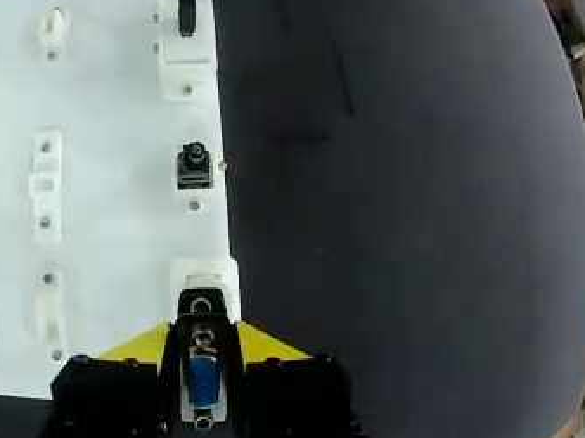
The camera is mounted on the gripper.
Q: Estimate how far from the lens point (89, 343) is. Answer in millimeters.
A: 160 millimeters
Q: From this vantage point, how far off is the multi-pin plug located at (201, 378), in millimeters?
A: 97 millimeters
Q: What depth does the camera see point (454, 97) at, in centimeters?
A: 25.9 centimeters
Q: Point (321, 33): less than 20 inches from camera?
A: yes
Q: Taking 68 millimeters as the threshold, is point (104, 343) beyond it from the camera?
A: yes
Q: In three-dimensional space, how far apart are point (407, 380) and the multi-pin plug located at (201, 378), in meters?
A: 0.186 meters
